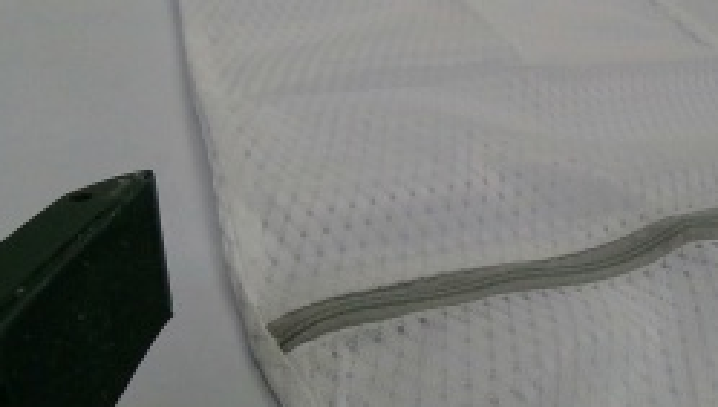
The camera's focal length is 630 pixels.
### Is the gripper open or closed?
It's not possible to tell, since only one dark finger-like part is in view.

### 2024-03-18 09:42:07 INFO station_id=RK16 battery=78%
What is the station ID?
The station ID is RK16.

### Does the surface at (171, 191) appear closer to the camera than the bag seen at (471, 99) in this picture? Reply YES or NO.
YES

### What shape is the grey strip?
Long, thin and slightly wavy

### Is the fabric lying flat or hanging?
Lying flat

